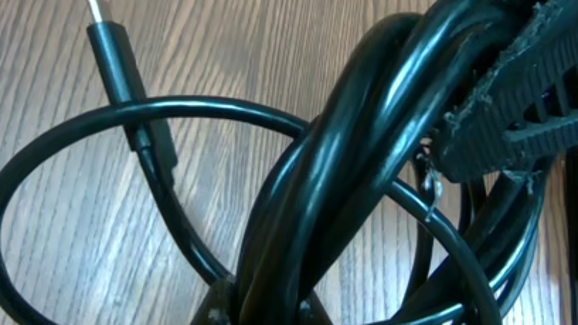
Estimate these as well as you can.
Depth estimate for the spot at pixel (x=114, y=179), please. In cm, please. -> about 33.2 cm
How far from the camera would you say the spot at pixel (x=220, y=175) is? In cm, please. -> about 35.0 cm
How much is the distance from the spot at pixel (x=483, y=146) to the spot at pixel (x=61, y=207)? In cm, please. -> about 29.8 cm
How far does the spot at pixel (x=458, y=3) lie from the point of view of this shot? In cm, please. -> about 9.0 cm
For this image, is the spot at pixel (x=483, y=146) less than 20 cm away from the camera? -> yes
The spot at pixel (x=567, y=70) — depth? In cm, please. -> about 9.5 cm
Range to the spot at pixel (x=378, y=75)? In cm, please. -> about 9.1 cm
